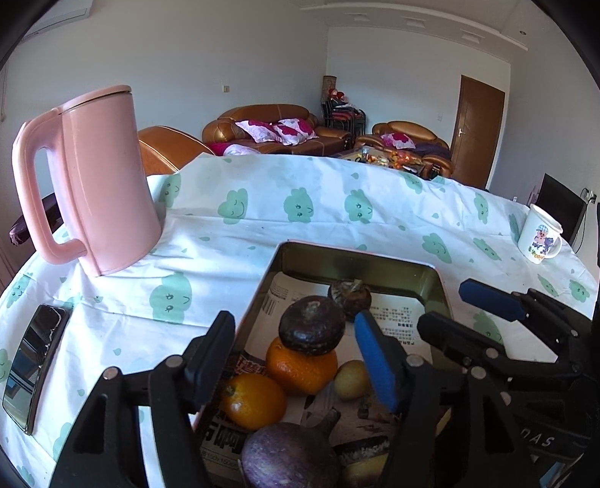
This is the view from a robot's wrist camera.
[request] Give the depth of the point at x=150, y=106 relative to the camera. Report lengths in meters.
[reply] ~1.599 meters.
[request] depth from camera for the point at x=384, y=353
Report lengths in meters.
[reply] ~0.080 meters.
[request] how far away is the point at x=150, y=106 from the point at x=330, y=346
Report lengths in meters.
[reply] ~2.492 meters.
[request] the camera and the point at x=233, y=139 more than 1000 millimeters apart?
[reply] Yes.
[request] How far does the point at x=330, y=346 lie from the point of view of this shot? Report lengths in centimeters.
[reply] ~11.7 centimeters.
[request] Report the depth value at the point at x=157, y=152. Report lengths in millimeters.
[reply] ~920 millimeters.
